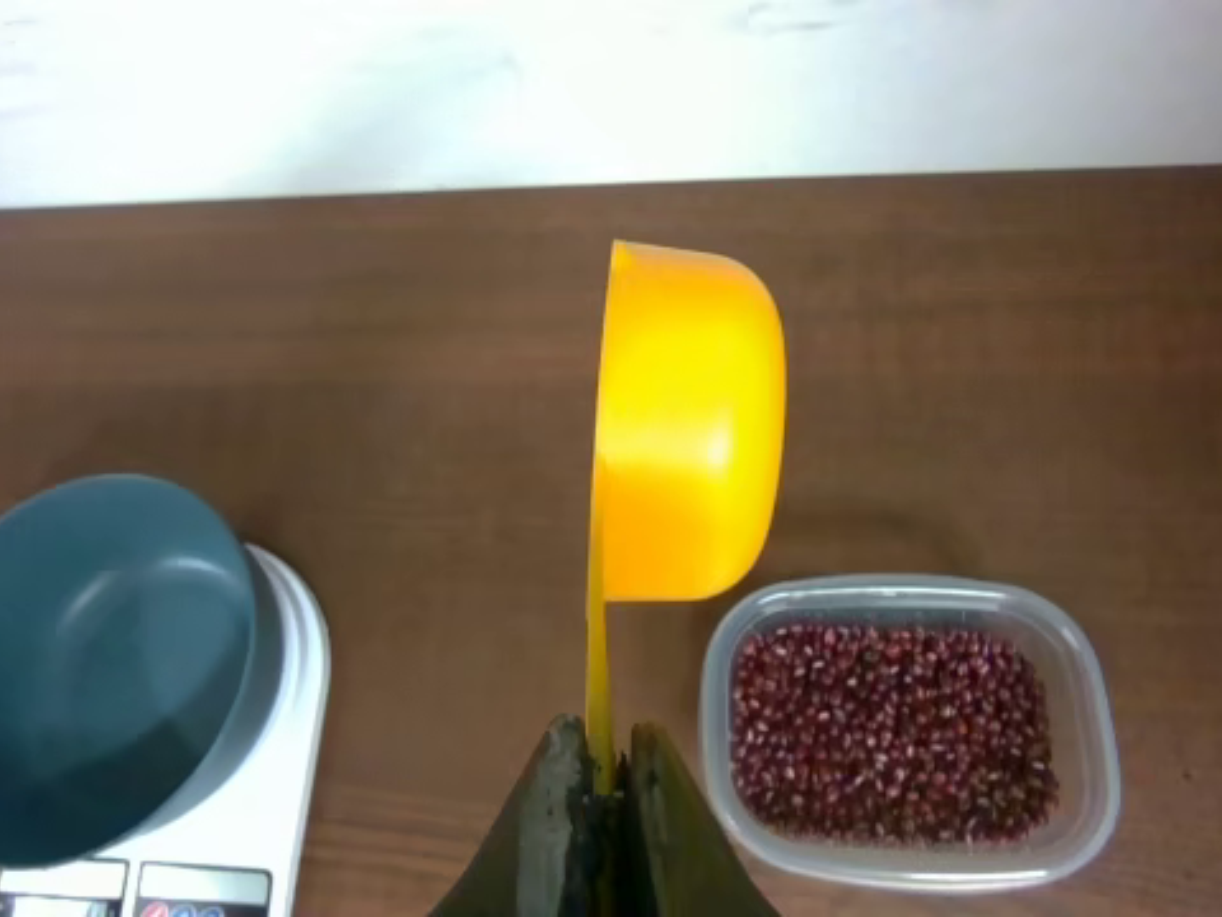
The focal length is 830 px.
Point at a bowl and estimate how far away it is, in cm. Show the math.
Location: (996, 610)
Edge pixels: (701, 734), (1113, 734)
Apparent size = 1113 - 701 = 412 px
Real size ≈ 16.1 cm
Depth = focal length × real size / apparent size = 830 × 16.1 / 412 = 32.4 cm
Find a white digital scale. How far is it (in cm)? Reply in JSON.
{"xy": [210, 867], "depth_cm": 39.0}
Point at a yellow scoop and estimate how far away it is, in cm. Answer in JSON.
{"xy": [691, 370], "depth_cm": 11.4}
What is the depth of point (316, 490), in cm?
49.0
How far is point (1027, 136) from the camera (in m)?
0.502
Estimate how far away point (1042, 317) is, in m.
0.484
